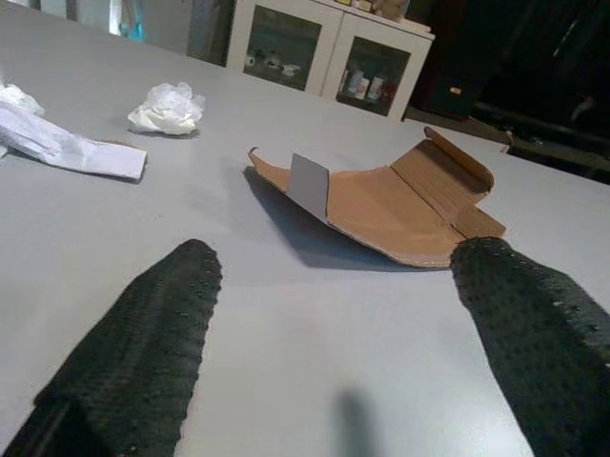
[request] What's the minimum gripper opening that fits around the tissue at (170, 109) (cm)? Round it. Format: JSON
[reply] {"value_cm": 6}
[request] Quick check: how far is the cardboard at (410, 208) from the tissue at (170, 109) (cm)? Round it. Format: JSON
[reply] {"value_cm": 23}
